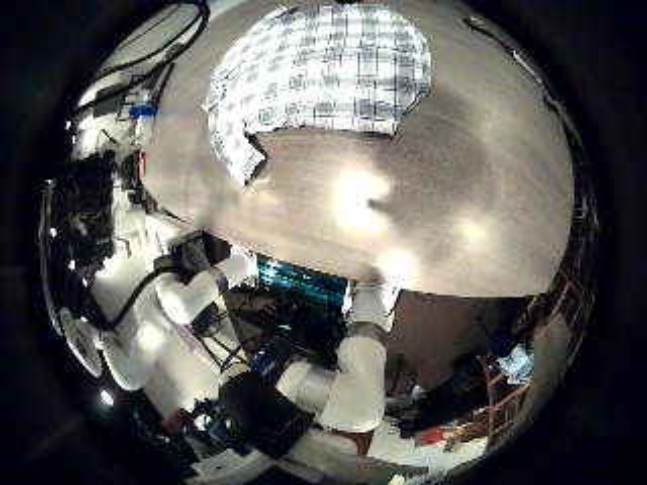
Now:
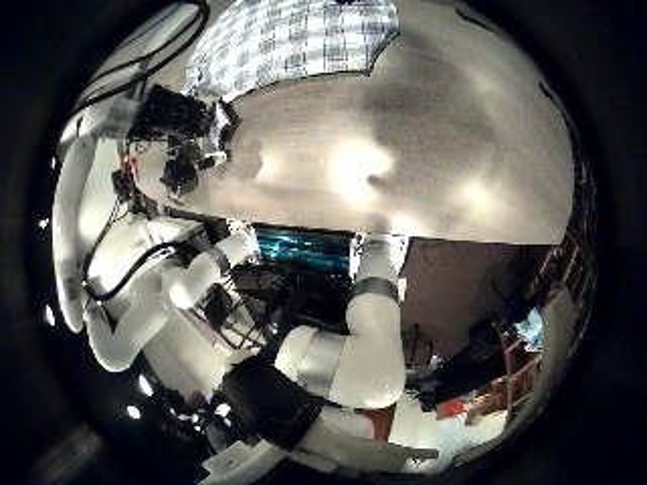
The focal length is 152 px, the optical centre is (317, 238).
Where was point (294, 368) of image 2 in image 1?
[292, 394]
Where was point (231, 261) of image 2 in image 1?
[230, 282]
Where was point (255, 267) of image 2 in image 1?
[251, 290]
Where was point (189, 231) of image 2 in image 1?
[185, 235]
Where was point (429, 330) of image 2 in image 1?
[413, 361]
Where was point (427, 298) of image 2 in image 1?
[413, 330]
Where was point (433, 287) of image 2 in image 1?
[420, 321]
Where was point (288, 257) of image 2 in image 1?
[284, 285]
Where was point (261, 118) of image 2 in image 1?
[282, 157]
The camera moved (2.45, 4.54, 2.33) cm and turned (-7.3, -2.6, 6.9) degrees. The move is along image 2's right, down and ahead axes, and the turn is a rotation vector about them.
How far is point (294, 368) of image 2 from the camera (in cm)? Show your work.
In image 1: (292, 394)
Lens distortion: too large to triangulate
Depth by eye ≈ 15.0 cm
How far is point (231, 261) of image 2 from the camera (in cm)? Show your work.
In image 1: (230, 282)
Lens distortion: too large to triangulate
Depth by eye ≈ 44.2 cm
